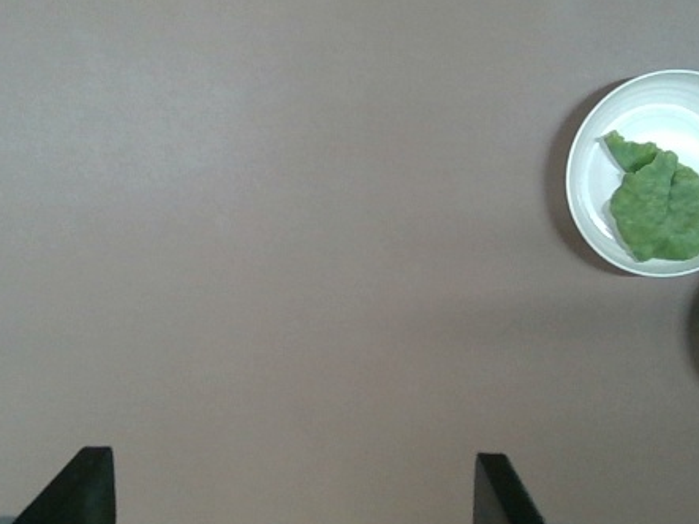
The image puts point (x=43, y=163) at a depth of 0.60 metres.
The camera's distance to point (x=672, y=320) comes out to 0.64 metres.
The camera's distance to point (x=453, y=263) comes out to 0.62 metres.
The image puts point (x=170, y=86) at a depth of 0.59 metres.
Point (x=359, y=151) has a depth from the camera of 0.61 metres.
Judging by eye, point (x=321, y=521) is 0.66 metres from the camera.
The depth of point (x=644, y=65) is 0.60 metres.
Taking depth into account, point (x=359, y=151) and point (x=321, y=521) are 0.40 metres apart.
